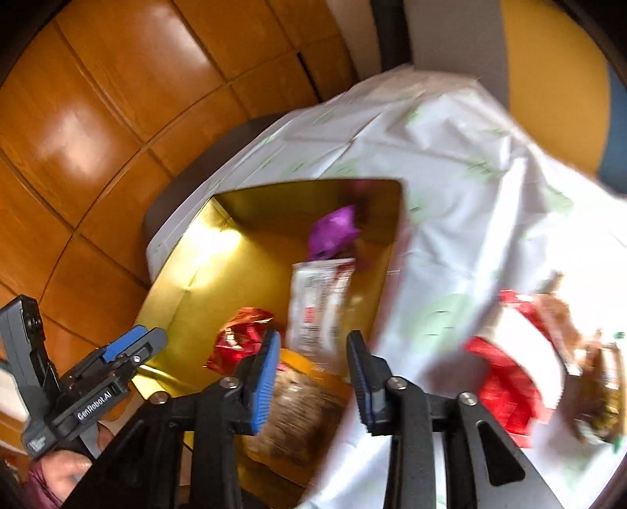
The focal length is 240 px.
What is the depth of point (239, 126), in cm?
71.6
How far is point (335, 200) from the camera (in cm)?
25.1
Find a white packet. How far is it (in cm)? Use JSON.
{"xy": [321, 283], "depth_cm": 18.6}
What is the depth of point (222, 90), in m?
0.659
